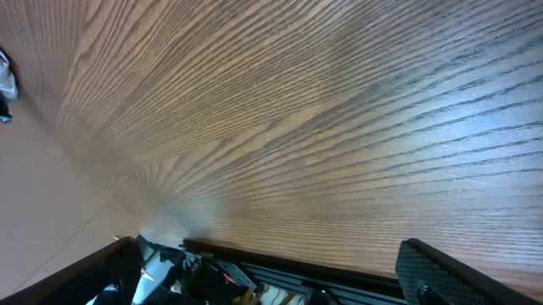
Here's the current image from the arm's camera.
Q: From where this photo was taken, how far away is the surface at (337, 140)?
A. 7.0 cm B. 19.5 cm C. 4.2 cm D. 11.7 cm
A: B
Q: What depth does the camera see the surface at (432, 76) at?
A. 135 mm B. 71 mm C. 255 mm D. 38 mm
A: A
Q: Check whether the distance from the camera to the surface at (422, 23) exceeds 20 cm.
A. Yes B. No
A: B
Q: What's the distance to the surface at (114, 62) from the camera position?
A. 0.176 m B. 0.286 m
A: B
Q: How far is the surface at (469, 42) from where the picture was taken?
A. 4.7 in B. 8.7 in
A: A
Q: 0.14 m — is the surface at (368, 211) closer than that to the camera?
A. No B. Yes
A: A
